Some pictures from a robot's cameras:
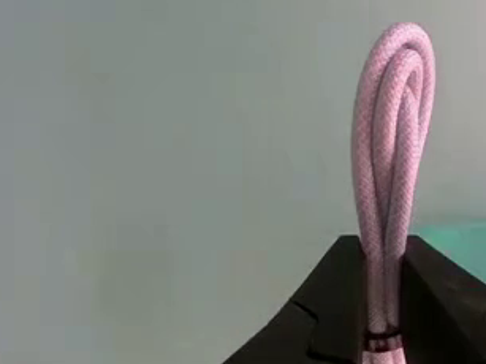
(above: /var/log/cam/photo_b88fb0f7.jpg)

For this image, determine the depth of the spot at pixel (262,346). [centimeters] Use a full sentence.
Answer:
The camera depth at the spot at pixel (262,346) is 6.4cm.
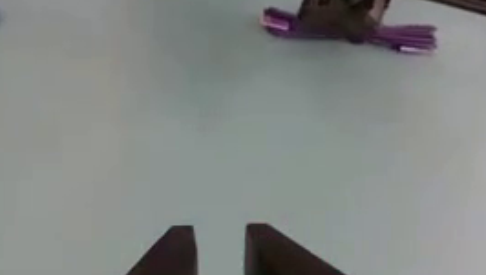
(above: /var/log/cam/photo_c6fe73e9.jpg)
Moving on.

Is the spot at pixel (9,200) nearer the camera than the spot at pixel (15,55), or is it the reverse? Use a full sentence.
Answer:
From the camera's viewpoint, the closer of the spot at pixel (9,200) and the spot at pixel (15,55) is the spot at pixel (9,200).
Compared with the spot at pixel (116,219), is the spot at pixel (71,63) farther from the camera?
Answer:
Yep
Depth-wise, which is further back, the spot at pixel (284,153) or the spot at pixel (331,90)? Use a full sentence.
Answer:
Between the spot at pixel (331,90) and the spot at pixel (284,153), the one that lies farther from the camera is the spot at pixel (331,90).
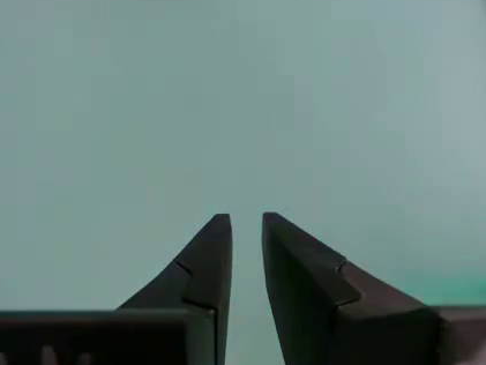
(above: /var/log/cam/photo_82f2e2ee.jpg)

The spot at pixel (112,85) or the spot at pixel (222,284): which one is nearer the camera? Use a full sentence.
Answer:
Between the spot at pixel (112,85) and the spot at pixel (222,284), the one closer to the camera is the spot at pixel (222,284).
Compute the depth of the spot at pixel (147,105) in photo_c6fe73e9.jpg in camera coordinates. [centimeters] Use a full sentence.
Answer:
The z-distance from the camera to the spot at pixel (147,105) in photo_c6fe73e9.jpg is 40.1cm.
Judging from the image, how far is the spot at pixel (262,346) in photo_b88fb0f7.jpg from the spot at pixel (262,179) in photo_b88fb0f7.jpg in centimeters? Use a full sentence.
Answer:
Between the spot at pixel (262,346) in photo_b88fb0f7.jpg and the spot at pixel (262,179) in photo_b88fb0f7.jpg, the distance is 22.9cm.
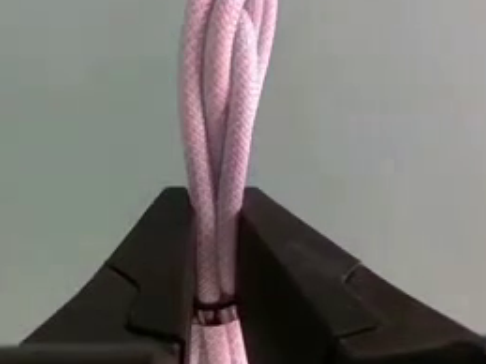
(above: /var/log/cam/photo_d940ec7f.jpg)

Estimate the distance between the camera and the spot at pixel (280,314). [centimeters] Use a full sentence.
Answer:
The range from the camera to the spot at pixel (280,314) is 7.7cm.
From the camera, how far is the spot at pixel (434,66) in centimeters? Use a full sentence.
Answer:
By my estimate, the spot at pixel (434,66) is 17.7cm from the camera.
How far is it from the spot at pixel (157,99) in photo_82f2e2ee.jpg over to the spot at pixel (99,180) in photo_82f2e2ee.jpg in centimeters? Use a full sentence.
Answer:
distance from the spot at pixel (157,99) in photo_82f2e2ee.jpg to the spot at pixel (99,180) in photo_82f2e2ee.jpg is roughly 7.4cm
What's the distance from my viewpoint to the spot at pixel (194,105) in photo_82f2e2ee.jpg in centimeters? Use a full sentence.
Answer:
The z-distance from the camera to the spot at pixel (194,105) in photo_82f2e2ee.jpg is 27.4cm.
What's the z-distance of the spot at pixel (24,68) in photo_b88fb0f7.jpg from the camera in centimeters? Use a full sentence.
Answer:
The spot at pixel (24,68) in photo_b88fb0f7.jpg appears at a camera distance of 27.2cm.
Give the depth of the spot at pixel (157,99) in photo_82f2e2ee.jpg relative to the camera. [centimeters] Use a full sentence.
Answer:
The z-distance from the camera to the spot at pixel (157,99) in photo_82f2e2ee.jpg is 27.8cm.
